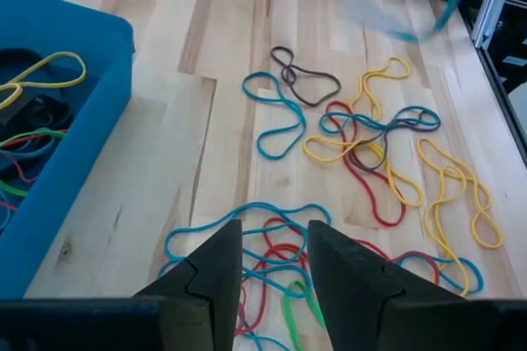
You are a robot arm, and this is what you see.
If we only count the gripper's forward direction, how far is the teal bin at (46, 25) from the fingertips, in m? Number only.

0.203

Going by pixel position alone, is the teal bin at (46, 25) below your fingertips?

no

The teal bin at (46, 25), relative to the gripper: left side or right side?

left

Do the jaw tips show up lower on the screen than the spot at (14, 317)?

no

